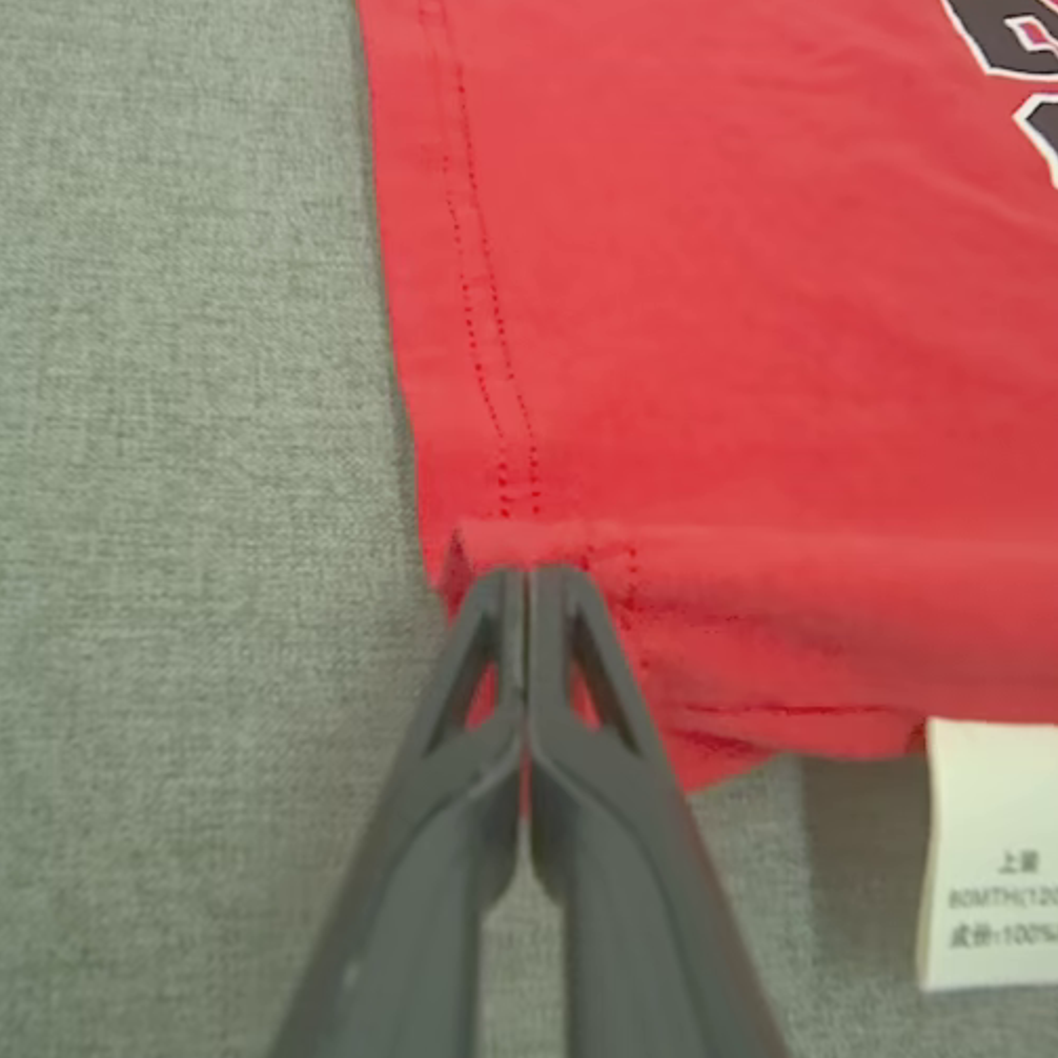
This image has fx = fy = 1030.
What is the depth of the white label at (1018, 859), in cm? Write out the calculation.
Actual size ≈ 3.2 cm
Edges: (1012, 985), (1026, 727)
Size in the image = √((1026 − 1012)² + (985 − 727)²) = 258 px
Depth = focal length × actual size / size in the image = 1030 × 3.2 / 258 = 12.8 cm
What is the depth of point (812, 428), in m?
0.163
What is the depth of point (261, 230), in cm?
16.0
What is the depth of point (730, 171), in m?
0.190
